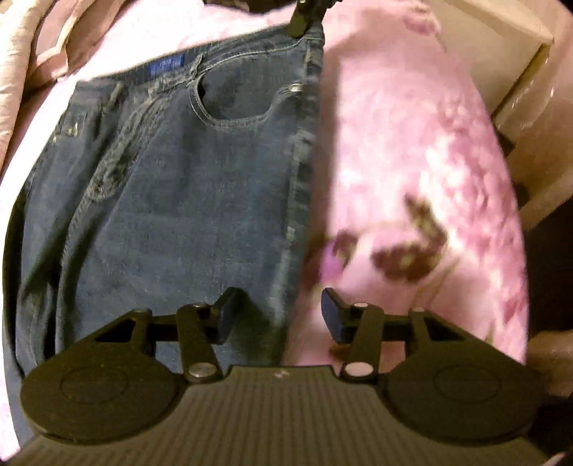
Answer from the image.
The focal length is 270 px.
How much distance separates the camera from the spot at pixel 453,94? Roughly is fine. 0.20m
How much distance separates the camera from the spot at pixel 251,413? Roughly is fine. 0.05m
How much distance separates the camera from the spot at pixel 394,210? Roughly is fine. 0.17m
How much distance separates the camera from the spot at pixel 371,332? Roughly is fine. 0.08m
